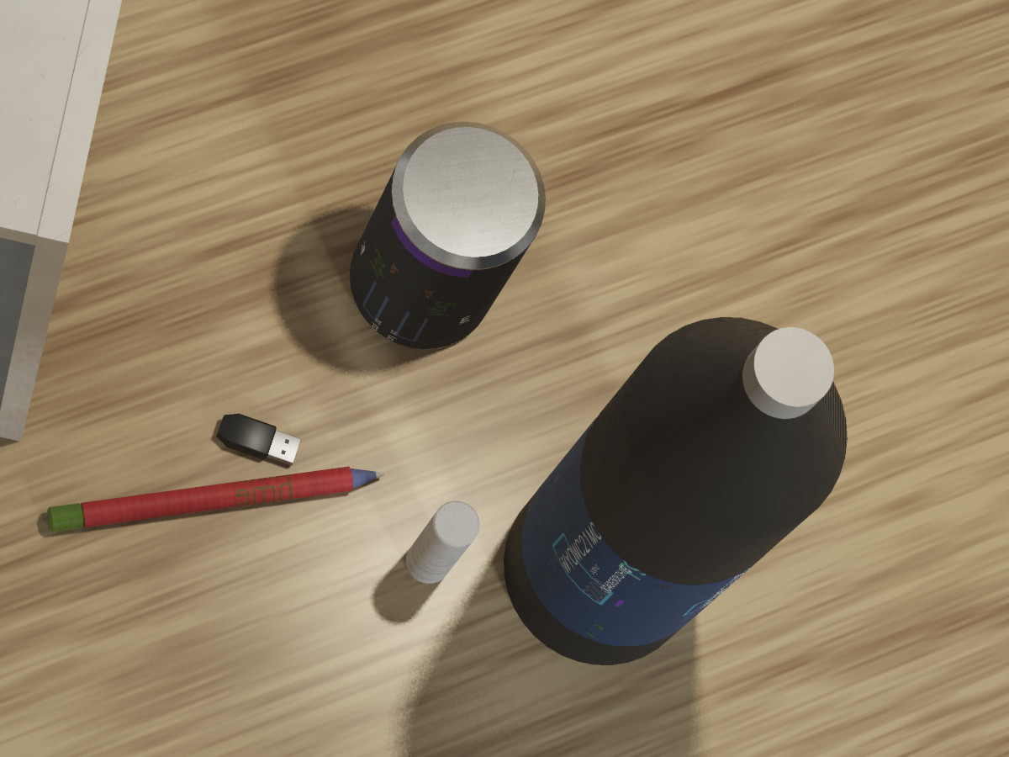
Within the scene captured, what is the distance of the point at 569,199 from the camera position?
1.560 metres

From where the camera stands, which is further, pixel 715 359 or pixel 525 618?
pixel 525 618

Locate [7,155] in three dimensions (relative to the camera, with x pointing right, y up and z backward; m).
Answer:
(-0.181, 0.081, -1.231)

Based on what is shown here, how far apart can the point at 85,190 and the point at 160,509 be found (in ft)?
0.502

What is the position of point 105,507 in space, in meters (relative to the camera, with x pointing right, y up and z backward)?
(-0.173, -0.056, -1.463)

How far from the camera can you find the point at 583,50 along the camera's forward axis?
5.196 ft

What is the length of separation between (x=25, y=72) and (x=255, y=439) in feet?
0.955

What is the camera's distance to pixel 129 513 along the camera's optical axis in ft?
4.809

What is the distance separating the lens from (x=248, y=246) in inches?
59.94

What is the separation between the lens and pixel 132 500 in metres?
1.467

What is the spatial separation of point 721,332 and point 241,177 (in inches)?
13.00

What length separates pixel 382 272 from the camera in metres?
1.464

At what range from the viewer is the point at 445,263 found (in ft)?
4.633

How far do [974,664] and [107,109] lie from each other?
467 millimetres

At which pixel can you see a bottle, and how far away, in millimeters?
[677,488], 1271 millimeters

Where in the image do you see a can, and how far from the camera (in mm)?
[446,235], 1412 mm

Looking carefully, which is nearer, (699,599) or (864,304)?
(699,599)

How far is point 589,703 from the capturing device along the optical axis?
1.493m
